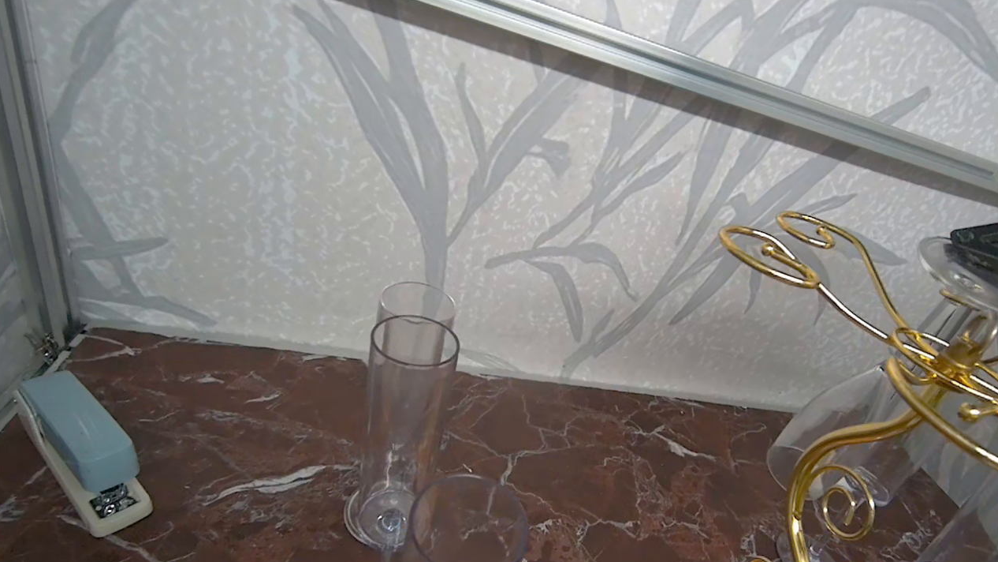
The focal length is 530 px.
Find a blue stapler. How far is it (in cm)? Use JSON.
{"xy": [86, 449], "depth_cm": 37.9}
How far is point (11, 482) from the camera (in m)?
0.41
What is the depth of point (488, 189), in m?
0.61
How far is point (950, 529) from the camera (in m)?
0.43
